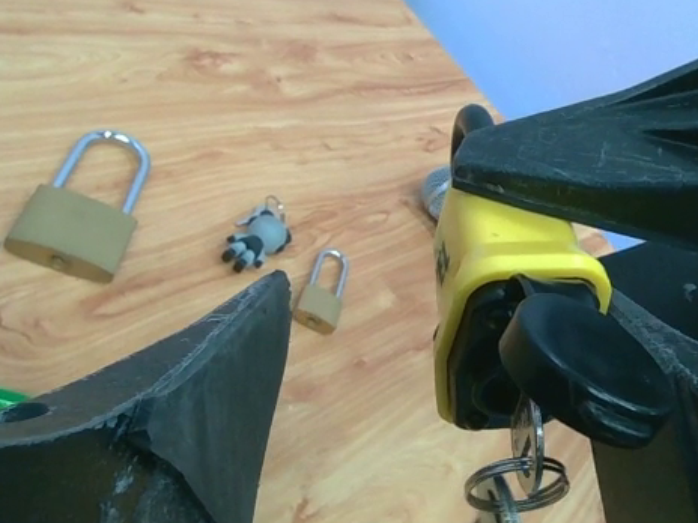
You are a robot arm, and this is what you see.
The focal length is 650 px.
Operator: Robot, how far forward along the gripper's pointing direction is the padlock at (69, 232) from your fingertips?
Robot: About 14.0 cm
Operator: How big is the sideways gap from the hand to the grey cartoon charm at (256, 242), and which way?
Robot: Left by 12.3 cm
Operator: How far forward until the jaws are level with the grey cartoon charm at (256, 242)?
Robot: About 18.1 cm
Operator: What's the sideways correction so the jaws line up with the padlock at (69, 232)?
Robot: Left by 20.6 cm
